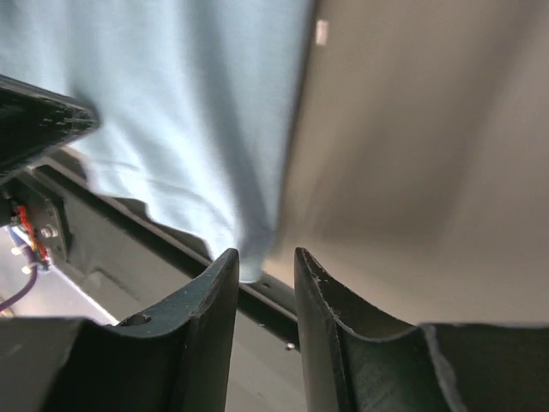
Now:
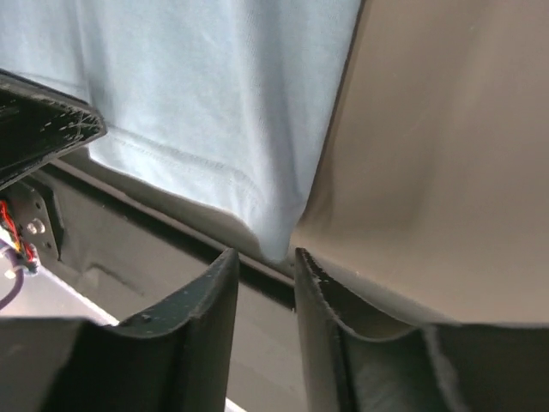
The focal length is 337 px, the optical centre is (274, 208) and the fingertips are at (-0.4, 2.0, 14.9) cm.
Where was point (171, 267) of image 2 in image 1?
[162, 277]
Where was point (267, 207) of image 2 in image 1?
[235, 236]
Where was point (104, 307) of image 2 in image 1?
[105, 307]
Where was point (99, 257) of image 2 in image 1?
[101, 263]
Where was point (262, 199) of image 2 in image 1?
[230, 229]
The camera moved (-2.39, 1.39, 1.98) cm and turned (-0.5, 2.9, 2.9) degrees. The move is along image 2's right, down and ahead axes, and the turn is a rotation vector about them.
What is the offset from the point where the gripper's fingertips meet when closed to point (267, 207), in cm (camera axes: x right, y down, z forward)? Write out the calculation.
Match in image 1: (235, 236)
Lens distortion: small
Corrected for the turn = (235, 236) rotated by (0.5, -2.9, -2.9) degrees = (219, 236)
Shift in x = 219 - 267 = -48 px
Pixels from centre = 219 - 274 = -55 px
Depth = (focal length * move right - pixels from centre * move ahead) / shift = (337 * (-2.39) - (-55) * 1.98) / (-48) = (-805.43 - (-108.9)) / (-48) = -696.53 / (-48) = 14.5 cm
Right of the camera = (x - centre x) * depth / focal length = (267 - 274) * 14.5 / 337 = -0.3 cm
Down from the camera = (y - centre y) * depth / focal length = (207 - 208) * 14.5 / 337 = 0.0 cm
From the fingertips = (right, down, depth) - fingertips = (-0.3, 0.0, 14.5) - (-0.4, 2.0, 14.9) = (0.1, -2.0, -0.4) cm
Would the fingertips close on that exact spot? maybe
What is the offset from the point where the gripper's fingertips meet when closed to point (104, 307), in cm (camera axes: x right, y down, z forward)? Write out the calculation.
Match in image 1: (105, 307)
Lens distortion: small
Corrected for the turn = (105, 307) rotated by (0.5, -2.9, -2.9) degrees = (89, 315)
Shift in x = 89 - 104 = -15 px
Pixels from centre = 89 - 274 = -185 px
Depth = (focal length * move right - pixels from centre * move ahead) / shift = (337 * (-2.39) - (-185) * 1.98) / (-15) = (-805.43 - (-366.3)) / (-15) = -439.13 / (-15) = 29.3 cm
Right of the camera ≈ -15.0 cm
Down from the camera ≈ 8.7 cm
From the fingertips = (right, down, depth) - fingertips = (-15.0, 8.7, 29.3) - (-0.4, 2.0, 14.9) = (-14.6, 6.7, 14.4) cm
Would the fingertips close on that exact spot? no
